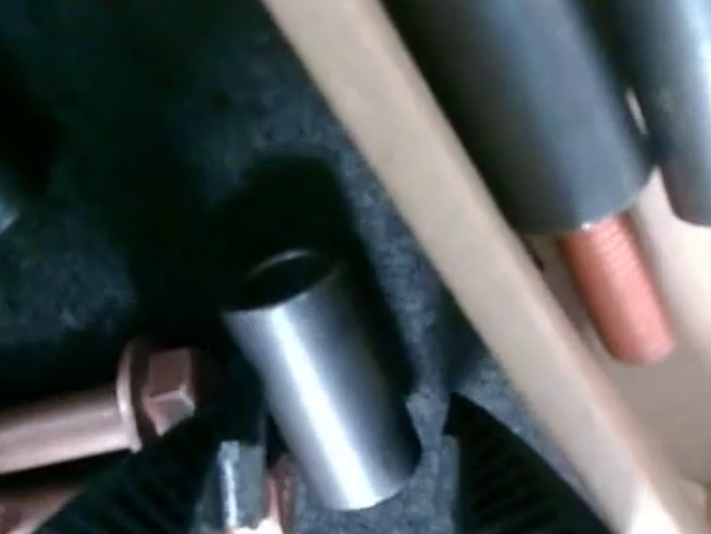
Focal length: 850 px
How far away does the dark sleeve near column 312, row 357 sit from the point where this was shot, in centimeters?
11.8 cm.
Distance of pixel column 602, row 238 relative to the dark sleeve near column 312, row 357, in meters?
Roughly 0.042 m.
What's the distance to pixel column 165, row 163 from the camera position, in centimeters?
That's 12.2 cm.
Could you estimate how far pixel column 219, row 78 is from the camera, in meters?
That's 0.117 m.
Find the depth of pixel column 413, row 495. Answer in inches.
It's 5.9 in away.
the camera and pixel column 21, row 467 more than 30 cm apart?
No
